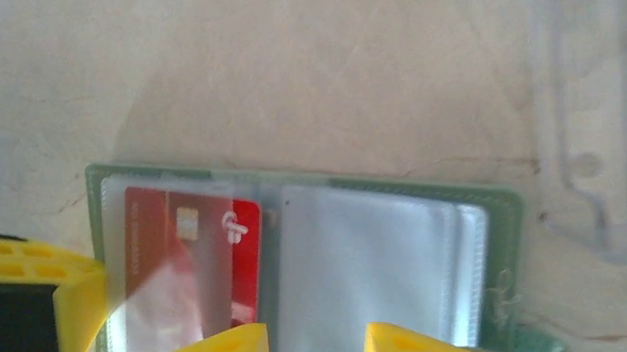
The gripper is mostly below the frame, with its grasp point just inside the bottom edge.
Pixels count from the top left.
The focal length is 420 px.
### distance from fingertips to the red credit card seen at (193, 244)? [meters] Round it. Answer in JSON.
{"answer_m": 0.07}

